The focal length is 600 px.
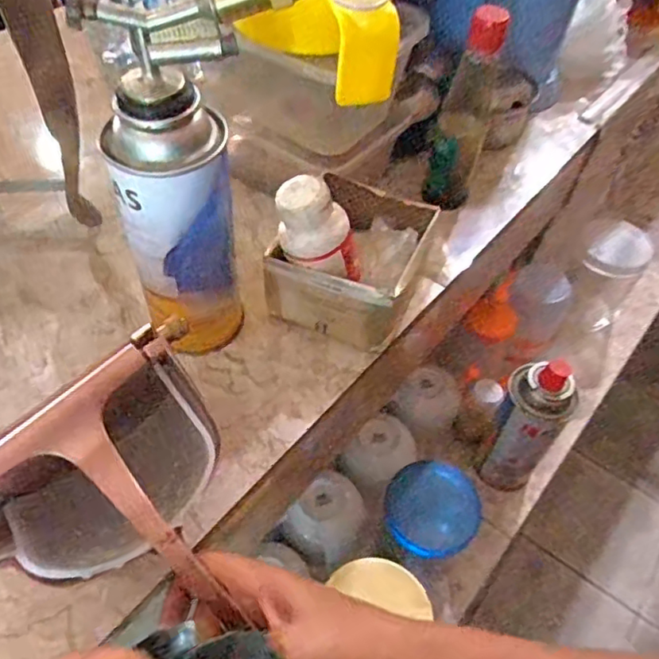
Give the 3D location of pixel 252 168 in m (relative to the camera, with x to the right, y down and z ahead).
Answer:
(-0.064, -0.133, 0.495)

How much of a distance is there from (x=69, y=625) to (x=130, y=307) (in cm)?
21.9

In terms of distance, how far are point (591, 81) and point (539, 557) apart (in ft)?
3.485

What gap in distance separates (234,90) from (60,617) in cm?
40.5

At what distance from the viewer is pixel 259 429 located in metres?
0.389

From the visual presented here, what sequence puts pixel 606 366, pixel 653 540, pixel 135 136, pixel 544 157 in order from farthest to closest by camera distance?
pixel 653 540, pixel 606 366, pixel 544 157, pixel 135 136

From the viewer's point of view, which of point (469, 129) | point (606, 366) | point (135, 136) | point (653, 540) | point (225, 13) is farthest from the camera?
point (653, 540)

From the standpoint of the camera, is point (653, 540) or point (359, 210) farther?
point (653, 540)

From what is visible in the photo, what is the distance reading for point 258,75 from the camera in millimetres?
493

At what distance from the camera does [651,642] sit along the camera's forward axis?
133.3cm

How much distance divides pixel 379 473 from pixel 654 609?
109.4cm

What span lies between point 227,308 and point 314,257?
0.247ft

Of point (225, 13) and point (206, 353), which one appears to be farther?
point (206, 353)

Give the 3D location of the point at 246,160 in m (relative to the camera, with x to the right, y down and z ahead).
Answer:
(-0.069, -0.140, 0.496)

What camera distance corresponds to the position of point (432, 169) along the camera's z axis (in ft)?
1.707

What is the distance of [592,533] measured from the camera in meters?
1.439

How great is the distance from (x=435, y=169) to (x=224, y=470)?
0.312 metres

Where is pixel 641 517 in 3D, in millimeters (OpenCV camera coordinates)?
(770, 467, 1499)

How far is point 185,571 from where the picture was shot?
0.826 ft

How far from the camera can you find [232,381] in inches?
16.19

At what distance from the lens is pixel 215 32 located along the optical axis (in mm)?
280

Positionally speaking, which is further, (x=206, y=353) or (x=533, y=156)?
(x=533, y=156)

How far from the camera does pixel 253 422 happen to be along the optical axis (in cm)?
39.2
